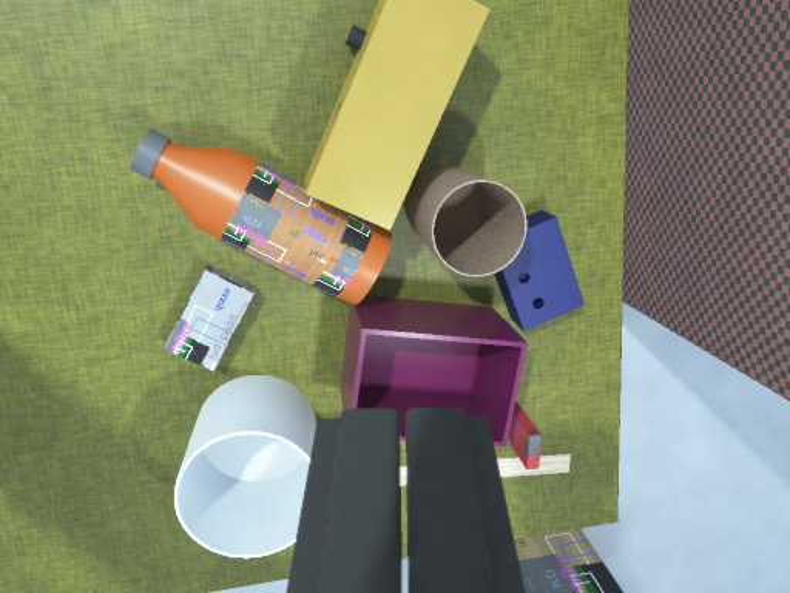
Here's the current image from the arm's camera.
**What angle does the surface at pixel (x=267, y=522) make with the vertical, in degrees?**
0

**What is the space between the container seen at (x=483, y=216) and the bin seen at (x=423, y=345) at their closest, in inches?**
1.8

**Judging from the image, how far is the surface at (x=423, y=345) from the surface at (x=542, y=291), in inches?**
4.0

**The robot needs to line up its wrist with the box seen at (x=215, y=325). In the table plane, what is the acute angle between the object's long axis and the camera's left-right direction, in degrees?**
60

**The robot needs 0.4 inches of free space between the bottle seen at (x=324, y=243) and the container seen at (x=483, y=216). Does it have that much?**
Yes

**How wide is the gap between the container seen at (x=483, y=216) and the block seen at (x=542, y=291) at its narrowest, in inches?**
0.2

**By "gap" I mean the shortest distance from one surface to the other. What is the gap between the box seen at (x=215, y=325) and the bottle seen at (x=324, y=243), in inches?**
1.1

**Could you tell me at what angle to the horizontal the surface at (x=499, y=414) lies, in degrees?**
90

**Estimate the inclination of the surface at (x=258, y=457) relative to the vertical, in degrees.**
90

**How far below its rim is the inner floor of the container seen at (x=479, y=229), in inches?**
3.6

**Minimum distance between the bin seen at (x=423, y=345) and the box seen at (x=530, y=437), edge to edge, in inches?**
0.8

